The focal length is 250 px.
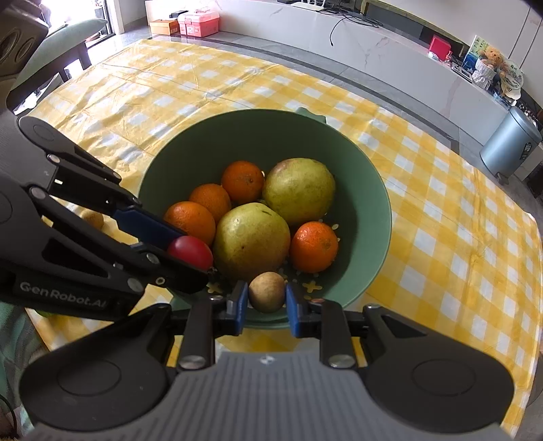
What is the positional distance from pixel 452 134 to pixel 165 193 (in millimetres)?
1533

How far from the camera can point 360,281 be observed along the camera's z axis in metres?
0.164

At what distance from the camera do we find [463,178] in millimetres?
327

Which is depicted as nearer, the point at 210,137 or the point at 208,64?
the point at 210,137

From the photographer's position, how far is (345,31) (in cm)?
112.6

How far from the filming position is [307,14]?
1.143 meters

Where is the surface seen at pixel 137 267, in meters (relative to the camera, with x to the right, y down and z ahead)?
(-0.055, 0.017, 0.098)

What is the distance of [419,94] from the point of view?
1175 mm

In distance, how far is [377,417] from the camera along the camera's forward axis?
0.114 feet

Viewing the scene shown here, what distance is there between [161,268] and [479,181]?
1.627 ft

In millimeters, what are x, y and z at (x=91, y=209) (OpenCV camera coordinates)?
(-106, -11, 127)

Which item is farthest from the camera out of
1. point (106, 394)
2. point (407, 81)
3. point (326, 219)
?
point (407, 81)

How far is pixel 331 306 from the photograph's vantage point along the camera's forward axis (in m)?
0.096

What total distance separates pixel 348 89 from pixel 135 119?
1187 millimetres

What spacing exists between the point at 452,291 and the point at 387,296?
0.096m

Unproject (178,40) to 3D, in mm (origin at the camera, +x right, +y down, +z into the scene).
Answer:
(-667, -1400, 1435)

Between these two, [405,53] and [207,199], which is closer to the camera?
[207,199]

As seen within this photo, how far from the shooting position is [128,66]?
0.436 m

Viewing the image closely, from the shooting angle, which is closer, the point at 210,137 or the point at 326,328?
the point at 326,328

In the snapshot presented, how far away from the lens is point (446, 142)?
104.6cm

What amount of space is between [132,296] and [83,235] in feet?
0.101

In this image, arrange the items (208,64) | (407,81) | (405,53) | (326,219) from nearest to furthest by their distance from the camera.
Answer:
(326,219), (208,64), (405,53), (407,81)

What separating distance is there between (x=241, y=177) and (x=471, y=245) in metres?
0.315
